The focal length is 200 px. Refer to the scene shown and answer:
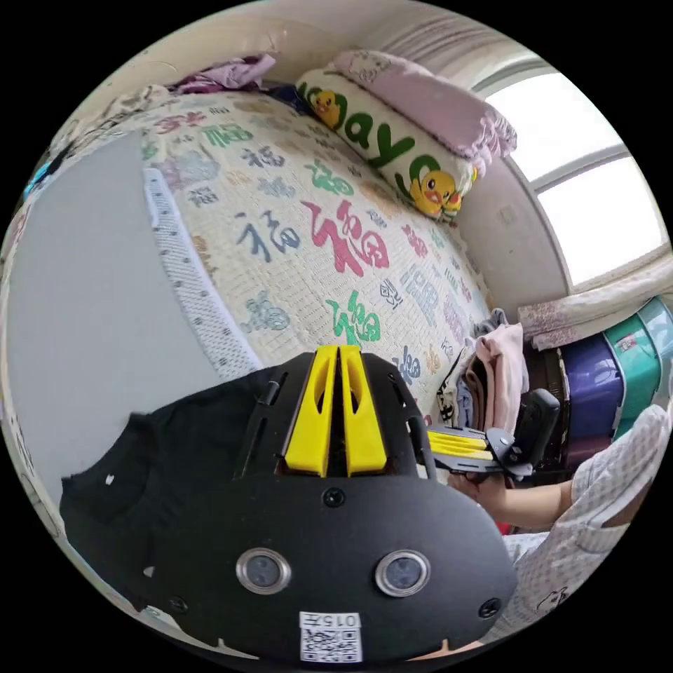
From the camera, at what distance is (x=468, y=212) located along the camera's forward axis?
0.904m

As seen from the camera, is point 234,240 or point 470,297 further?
point 470,297

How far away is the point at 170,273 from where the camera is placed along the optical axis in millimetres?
209

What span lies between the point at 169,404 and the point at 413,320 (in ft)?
1.637

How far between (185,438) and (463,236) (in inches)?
59.33

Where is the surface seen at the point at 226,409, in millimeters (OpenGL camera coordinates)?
(-142, -86, -216)

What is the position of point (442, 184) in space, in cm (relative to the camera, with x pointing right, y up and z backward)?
(37.0, 56.1, -51.1)

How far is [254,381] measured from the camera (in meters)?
0.241

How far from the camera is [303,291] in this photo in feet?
1.058

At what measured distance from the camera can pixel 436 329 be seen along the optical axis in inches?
20.14

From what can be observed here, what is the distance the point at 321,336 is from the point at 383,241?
34.2cm

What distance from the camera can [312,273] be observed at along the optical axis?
1.118 feet

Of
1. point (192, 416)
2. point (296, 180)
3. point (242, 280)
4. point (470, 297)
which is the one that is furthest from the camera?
point (470, 297)

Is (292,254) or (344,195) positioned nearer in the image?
(292,254)

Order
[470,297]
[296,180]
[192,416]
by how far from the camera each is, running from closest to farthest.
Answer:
[192,416] → [296,180] → [470,297]

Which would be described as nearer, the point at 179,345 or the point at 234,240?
the point at 179,345

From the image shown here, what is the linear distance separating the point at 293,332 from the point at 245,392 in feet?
0.374

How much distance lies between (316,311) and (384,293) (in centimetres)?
18.2

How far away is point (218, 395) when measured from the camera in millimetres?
216

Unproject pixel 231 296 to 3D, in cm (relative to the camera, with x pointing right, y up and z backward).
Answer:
(-15.8, 6.6, -25.8)

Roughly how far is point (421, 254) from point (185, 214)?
65.6 centimetres

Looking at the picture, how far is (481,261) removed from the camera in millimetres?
1011

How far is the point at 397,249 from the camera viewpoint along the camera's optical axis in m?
0.513
